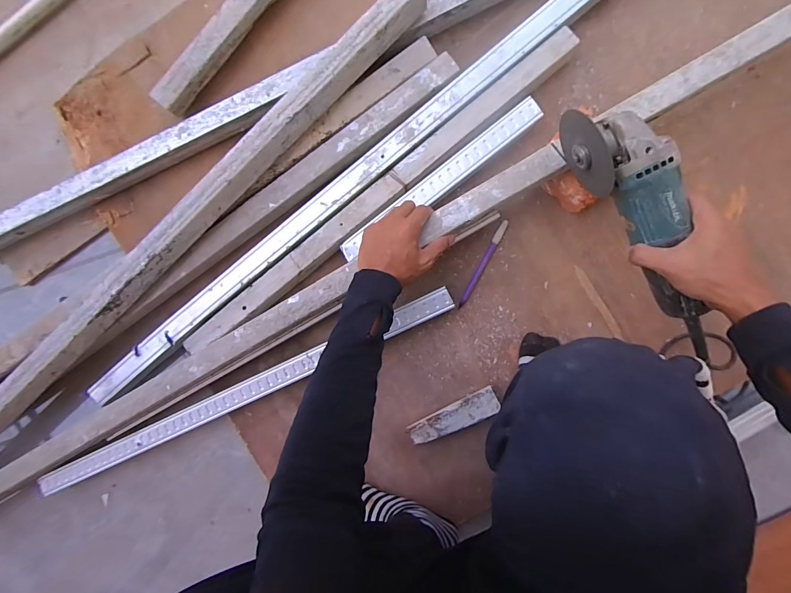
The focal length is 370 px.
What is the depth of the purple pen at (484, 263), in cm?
56.3
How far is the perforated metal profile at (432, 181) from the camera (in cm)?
52.6
